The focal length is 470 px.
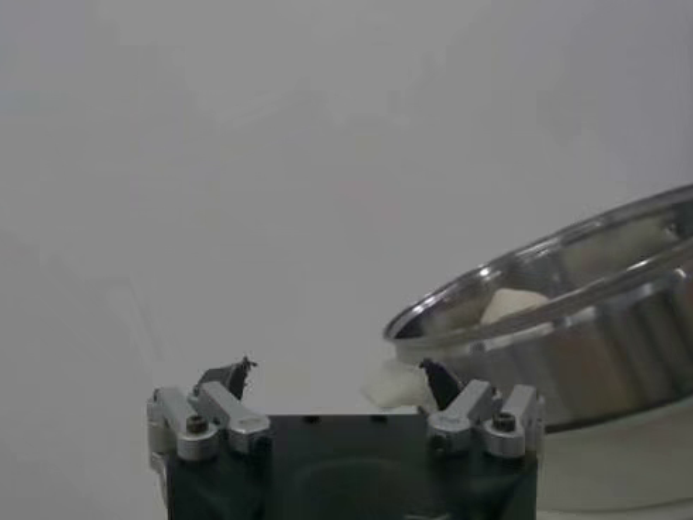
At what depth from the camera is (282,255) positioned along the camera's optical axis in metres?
0.653

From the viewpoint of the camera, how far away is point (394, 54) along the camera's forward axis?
2.360 ft

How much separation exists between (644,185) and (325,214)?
540 mm

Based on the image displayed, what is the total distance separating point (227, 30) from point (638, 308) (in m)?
0.628

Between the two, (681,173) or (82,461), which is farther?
(681,173)

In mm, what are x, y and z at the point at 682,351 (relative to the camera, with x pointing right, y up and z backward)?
(181, -49, -262)

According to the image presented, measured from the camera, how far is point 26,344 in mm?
568

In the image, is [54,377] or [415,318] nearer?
[415,318]

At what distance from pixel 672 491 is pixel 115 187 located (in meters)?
0.640

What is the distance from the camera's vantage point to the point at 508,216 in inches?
29.23

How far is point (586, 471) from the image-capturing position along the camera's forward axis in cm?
28.4

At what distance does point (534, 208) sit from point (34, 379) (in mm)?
759

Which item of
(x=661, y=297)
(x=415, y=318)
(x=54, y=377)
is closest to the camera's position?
(x=661, y=297)

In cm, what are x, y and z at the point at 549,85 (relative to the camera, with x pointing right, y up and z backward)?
(33.1, 28.5, -78.2)

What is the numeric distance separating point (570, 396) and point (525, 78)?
2.101ft

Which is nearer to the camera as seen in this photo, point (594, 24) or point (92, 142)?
point (92, 142)

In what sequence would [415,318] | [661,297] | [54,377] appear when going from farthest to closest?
[54,377]
[415,318]
[661,297]

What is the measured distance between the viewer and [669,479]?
272 millimetres

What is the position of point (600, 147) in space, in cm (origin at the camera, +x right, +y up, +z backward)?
(41.5, 18.4, -79.0)

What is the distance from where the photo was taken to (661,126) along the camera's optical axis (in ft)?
2.697

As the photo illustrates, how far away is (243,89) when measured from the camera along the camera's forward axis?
0.658 m

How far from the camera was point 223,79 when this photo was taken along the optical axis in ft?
2.140

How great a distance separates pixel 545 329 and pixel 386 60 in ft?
1.836
